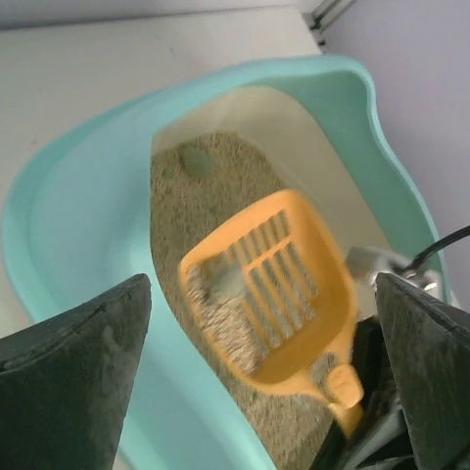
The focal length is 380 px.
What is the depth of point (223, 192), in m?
0.404
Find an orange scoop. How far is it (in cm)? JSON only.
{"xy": [297, 299], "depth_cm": 25.9}
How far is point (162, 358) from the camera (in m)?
0.175
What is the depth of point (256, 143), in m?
0.433
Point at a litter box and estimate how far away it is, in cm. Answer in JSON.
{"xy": [74, 229], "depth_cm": 18.6}
